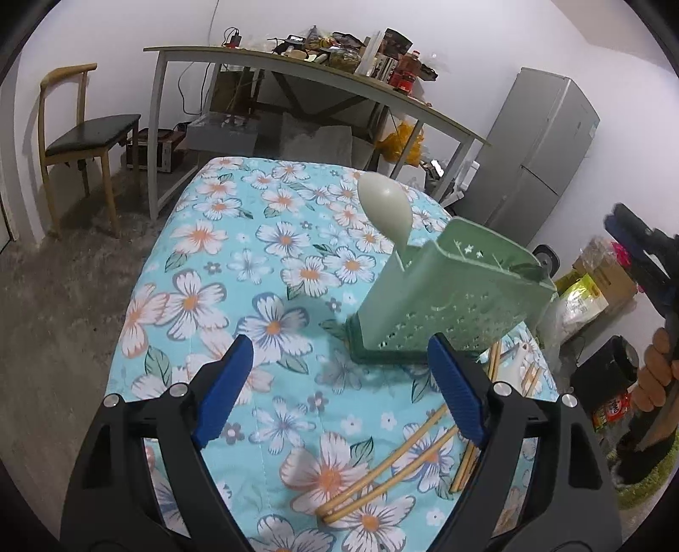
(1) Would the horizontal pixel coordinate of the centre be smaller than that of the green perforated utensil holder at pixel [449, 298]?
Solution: yes
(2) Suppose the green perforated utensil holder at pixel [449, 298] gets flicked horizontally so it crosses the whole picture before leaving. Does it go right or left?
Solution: left
